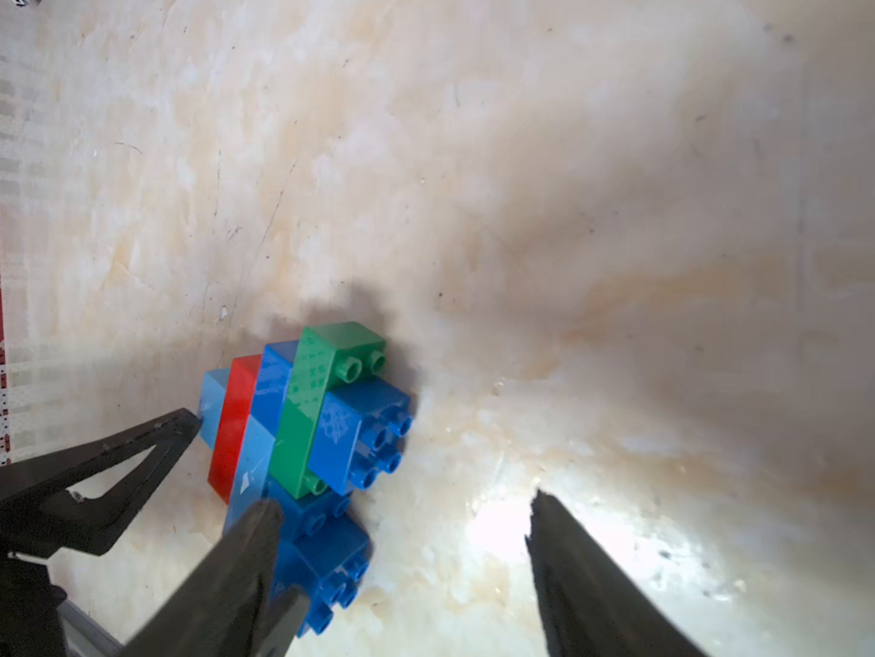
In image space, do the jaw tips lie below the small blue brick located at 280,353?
Yes.
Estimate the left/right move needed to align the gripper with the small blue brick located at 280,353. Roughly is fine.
52 mm left.
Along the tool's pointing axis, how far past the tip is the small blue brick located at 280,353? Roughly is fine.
About 83 mm.
